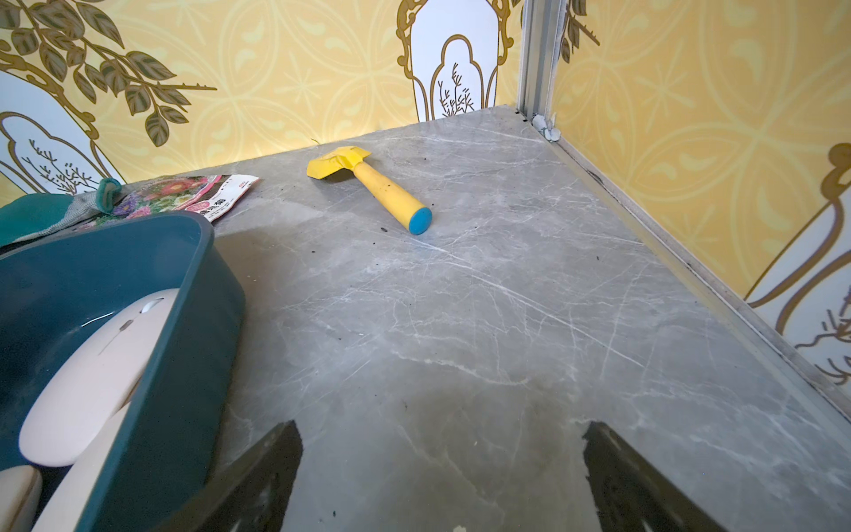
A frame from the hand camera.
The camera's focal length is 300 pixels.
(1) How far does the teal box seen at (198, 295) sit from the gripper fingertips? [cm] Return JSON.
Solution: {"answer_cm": 15.2}
